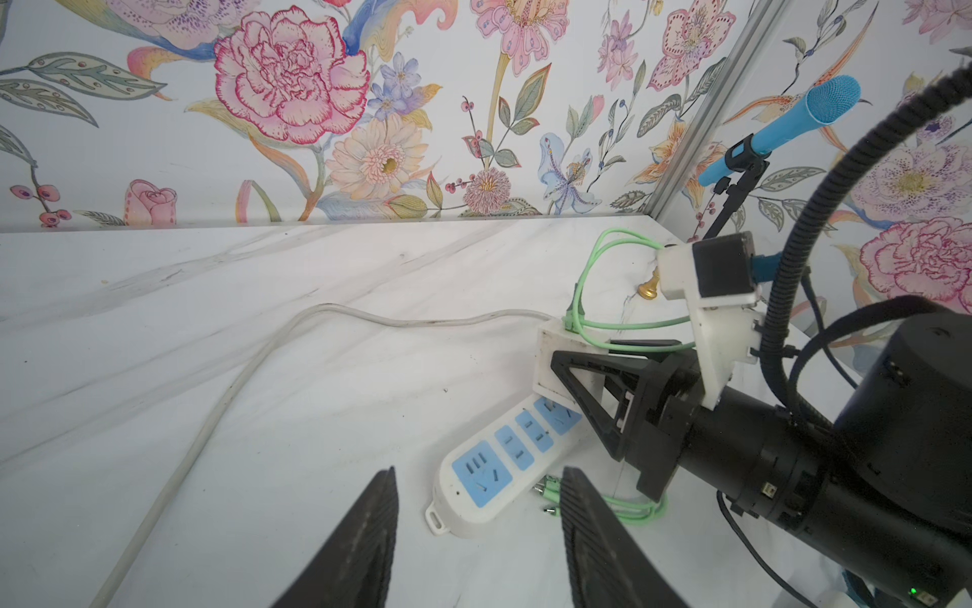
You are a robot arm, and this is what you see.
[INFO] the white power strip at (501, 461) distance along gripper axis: 11.3 centimeters
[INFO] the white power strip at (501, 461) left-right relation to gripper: Right
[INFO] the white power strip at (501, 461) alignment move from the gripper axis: Right 1.5 centimeters; down 12.9 centimeters
